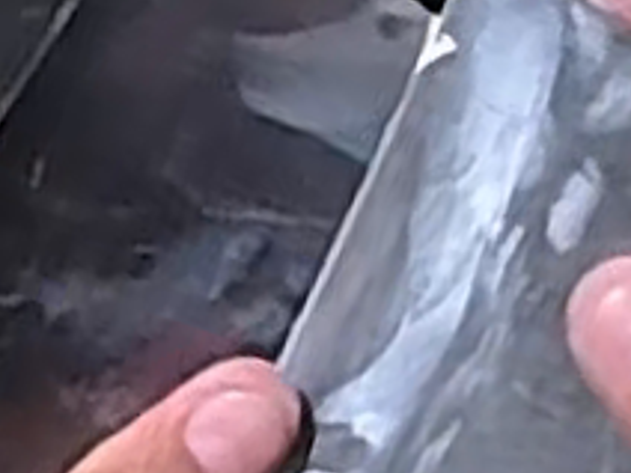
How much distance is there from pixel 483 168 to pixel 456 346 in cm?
2.6

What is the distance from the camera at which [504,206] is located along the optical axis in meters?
0.273

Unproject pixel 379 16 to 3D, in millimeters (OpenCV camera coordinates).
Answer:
(8, -29, 263)

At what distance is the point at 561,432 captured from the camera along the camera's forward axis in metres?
0.278

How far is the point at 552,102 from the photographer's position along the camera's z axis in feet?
0.875

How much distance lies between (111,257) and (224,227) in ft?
0.059

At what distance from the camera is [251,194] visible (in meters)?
0.270

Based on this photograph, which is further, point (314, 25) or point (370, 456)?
point (370, 456)

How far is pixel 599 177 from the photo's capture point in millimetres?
268

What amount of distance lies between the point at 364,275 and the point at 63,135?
0.180 ft

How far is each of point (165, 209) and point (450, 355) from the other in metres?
0.047

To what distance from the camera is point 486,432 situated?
0.918 ft

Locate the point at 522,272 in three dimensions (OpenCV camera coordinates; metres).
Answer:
(0.028, 0.005, 0.274)

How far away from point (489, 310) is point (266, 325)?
3.2cm

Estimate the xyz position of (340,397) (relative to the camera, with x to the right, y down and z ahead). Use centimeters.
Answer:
(0.4, 2.3, 28.5)

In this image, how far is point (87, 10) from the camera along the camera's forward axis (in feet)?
0.767

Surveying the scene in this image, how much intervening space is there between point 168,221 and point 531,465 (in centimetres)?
6.2

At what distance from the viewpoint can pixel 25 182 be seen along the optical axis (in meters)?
0.246

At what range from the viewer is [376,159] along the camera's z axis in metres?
0.276
